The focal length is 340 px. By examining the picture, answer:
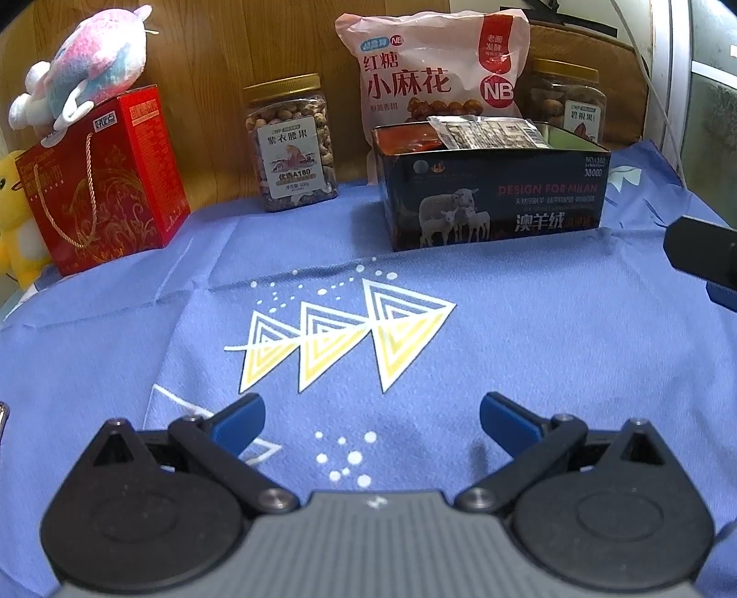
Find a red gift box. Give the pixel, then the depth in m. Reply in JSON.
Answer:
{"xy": [101, 179], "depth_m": 0.270}

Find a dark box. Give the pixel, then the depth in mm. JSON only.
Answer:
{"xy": [493, 198], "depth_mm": 245}

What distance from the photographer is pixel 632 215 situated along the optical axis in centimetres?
28.7

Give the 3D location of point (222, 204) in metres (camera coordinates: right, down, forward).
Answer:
(-0.209, -0.149, 0.411)

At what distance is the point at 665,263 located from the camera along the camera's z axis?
229mm

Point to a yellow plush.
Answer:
[14,216]

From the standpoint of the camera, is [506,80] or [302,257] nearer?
[302,257]

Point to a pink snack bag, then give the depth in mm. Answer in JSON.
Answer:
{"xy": [433, 69], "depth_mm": 311}

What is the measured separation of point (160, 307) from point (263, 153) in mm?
199

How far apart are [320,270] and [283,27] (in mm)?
338

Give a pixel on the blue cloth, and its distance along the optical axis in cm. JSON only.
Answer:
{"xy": [530, 349], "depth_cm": 18.7}

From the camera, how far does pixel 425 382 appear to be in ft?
0.588

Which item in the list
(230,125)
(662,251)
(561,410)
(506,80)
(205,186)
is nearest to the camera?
(561,410)

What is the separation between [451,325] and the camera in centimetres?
20.7

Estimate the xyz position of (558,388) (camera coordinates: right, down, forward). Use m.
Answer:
(0.099, 0.040, 0.165)

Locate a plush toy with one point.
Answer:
(88, 55)

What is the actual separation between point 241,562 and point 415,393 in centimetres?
14.0

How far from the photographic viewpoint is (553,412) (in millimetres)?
156

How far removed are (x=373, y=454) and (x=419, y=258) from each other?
5.85 inches

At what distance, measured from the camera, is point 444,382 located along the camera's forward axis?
0.584 ft

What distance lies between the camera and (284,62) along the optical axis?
338mm

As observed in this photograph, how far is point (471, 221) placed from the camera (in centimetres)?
25.8

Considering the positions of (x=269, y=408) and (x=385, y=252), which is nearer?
(x=269, y=408)
